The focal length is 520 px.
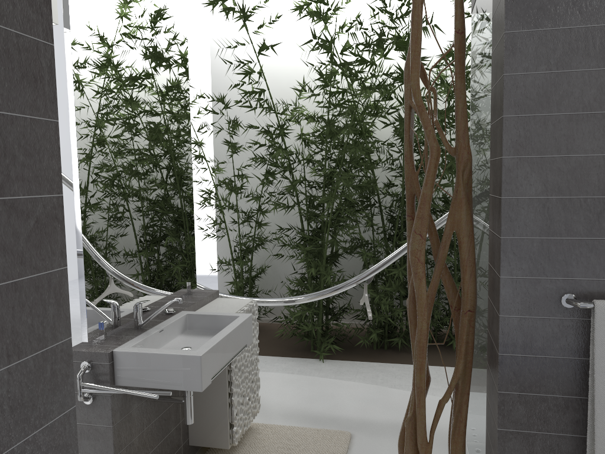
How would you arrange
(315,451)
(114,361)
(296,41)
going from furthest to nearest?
(296,41), (315,451), (114,361)

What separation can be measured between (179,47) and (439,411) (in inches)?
93.1

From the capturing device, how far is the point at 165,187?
9.37 ft

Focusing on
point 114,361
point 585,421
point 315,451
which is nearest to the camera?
point 585,421

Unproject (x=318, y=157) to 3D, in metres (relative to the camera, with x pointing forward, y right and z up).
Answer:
(6.02, 0.18, 0.80)

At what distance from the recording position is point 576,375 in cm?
174

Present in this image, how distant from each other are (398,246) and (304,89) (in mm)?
1839

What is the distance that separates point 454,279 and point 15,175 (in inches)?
189

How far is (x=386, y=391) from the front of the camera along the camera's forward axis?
12.4 ft

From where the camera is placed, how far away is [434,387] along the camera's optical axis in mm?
4202

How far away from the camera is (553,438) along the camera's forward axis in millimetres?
1777

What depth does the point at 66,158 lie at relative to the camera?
8905 mm

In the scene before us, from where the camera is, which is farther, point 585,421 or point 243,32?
point 243,32

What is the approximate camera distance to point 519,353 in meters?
1.77

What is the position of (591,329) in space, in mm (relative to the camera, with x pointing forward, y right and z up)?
(1668, 921, -326)

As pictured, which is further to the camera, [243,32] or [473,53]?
[243,32]

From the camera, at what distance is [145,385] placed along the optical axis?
6.99ft

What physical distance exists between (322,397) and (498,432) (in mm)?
2011

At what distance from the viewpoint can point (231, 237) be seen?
6.34 m

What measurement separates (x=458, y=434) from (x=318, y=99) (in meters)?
4.59

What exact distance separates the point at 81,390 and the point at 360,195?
3579mm

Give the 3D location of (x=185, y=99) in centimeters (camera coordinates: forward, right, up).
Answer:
(310, -69, 76)

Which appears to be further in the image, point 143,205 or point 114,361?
point 143,205
